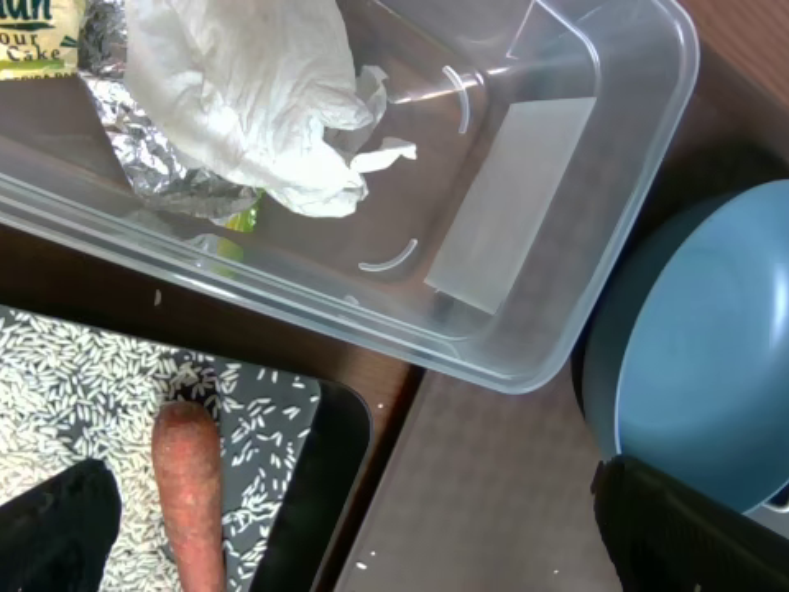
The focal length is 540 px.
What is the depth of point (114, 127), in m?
0.19
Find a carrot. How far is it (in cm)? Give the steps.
Position in the image: (186, 438)
Edges: (160, 498), (219, 495)
Apparent size = √((219 − 160)² + (498 − 495)²) = 59 px
Physical size ≈ 2.4 cm
Depth = focal length × physical size ÷ apparent size = 540 × 2.4 ÷ 59 = 22.0 cm
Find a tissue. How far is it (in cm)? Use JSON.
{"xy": [240, 73], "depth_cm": 15.3}
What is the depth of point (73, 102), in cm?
18.9
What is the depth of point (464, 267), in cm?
23.0
